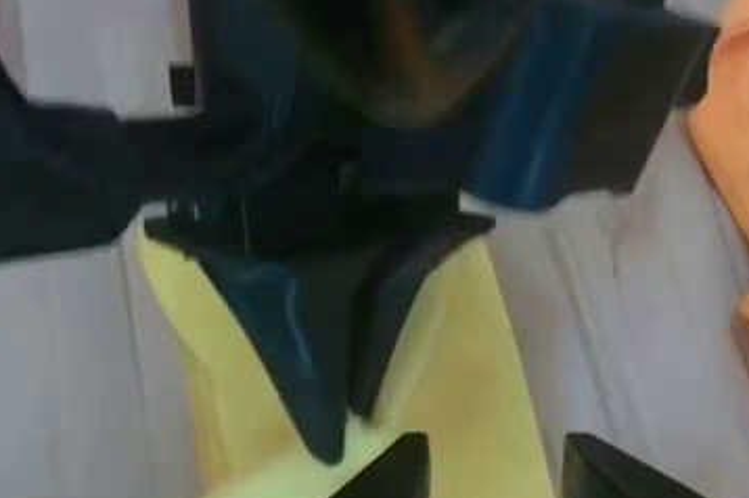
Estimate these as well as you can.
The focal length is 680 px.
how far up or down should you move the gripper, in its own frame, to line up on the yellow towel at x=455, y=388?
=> Go 2.6 in down.
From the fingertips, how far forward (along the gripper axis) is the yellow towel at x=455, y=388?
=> About 6.9 in along the axis.
